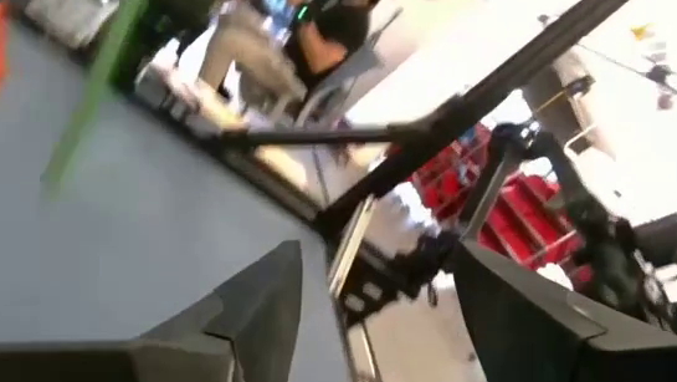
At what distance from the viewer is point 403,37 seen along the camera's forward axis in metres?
4.488

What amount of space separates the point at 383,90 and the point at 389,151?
13.929 feet

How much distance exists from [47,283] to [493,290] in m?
0.280

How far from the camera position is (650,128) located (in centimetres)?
322.0

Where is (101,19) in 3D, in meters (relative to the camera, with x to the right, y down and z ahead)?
(-0.272, -0.197, 0.459)

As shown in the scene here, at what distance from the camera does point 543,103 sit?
14.777 ft

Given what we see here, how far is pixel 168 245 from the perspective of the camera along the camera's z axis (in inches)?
14.29

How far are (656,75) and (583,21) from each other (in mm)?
3402

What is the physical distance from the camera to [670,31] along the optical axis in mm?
2983

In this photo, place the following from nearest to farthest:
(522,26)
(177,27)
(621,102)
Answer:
(177,27)
(621,102)
(522,26)

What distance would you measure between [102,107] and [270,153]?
28.5 cm

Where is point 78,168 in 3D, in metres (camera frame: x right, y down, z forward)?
(-0.219, -0.019, 0.338)

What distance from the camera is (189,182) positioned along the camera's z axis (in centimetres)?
45.5

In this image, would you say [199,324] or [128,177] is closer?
[199,324]

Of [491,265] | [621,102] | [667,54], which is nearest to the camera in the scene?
[491,265]

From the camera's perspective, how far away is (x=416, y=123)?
22.69 inches

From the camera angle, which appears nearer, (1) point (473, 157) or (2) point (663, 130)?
(2) point (663, 130)

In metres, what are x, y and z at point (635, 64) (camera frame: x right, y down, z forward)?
(2.364, -1.010, 3.147)

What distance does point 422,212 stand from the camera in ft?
15.724

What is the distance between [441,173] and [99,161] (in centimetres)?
460.9

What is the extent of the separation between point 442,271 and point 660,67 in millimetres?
3404

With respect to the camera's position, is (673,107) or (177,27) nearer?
(177,27)

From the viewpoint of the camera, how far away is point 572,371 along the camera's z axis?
0.060m
